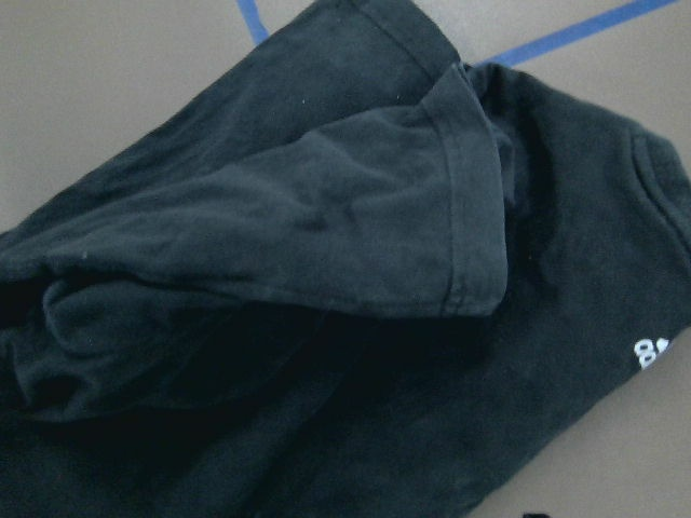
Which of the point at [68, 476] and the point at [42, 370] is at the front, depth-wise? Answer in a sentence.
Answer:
From the camera's viewpoint, the closer of the point at [68, 476] and the point at [42, 370] is the point at [42, 370].
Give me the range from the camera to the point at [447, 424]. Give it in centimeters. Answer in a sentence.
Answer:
The camera is separated from the point at [447, 424] by 23.3 cm.
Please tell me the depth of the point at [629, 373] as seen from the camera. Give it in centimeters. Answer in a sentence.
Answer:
The point at [629, 373] has a depth from the camera of 22.4 cm.
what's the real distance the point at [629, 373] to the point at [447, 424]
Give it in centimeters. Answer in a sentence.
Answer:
The point at [447, 424] lies at a distance from the point at [629, 373] of about 8.5 cm.
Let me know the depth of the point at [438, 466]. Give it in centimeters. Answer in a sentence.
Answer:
From the viewpoint of this photo, the point at [438, 466] is 23.1 cm away.
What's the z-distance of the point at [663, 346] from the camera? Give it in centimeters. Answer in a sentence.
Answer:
From the viewpoint of this photo, the point at [663, 346] is 22.1 cm away.
